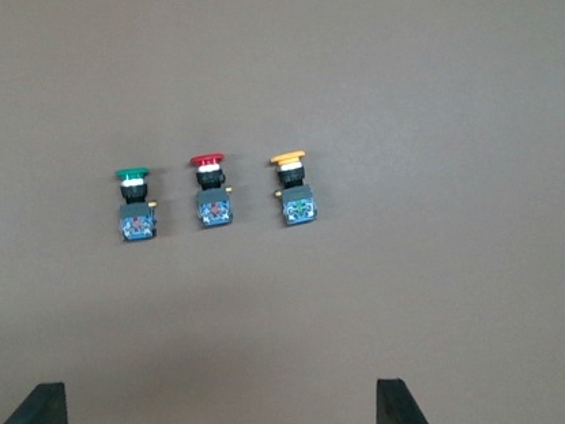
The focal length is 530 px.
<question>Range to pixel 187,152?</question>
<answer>23.4 inches</answer>
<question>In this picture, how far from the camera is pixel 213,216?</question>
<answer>22.4 inches</answer>
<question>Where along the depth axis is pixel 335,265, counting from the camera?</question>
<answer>23.7 inches</answer>
